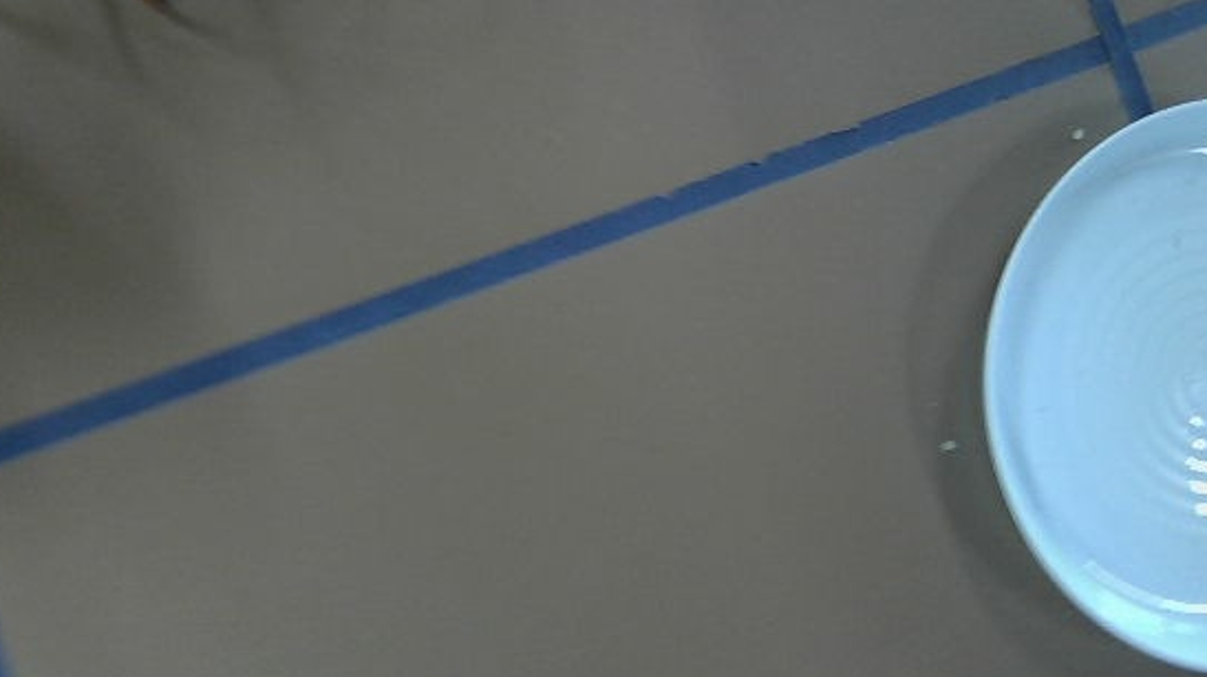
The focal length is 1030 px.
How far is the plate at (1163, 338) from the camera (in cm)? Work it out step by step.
True size ≈ 17.8 cm
Opposite edges: (1163, 111), (1163, 658)
Size in pixels = 658 - 111 = 547 px
Distance = focal length · true size / size in pixels = 1030 · 17.8 / 547 = 33.5 cm
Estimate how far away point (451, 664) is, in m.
0.31
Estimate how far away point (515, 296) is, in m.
0.32
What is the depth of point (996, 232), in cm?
34.4
